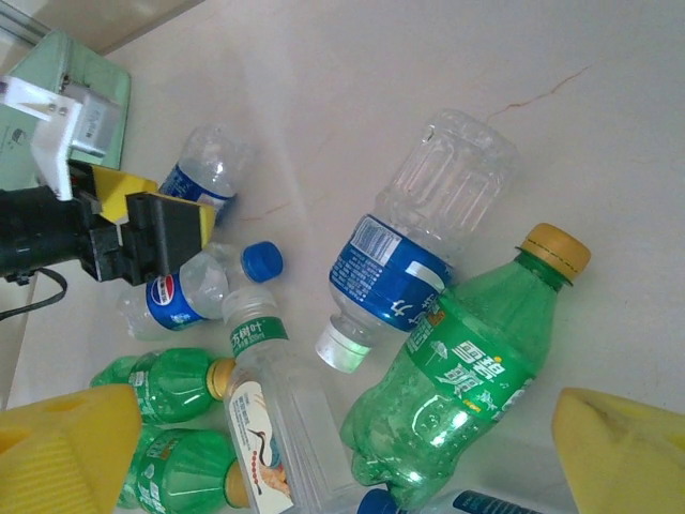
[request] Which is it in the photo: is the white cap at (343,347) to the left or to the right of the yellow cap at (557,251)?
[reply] left
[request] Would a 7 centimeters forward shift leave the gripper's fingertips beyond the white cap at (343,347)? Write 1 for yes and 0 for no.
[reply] 0
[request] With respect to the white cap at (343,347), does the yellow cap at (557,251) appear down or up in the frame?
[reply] up
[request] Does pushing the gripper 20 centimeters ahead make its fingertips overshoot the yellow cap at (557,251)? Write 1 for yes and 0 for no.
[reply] 1
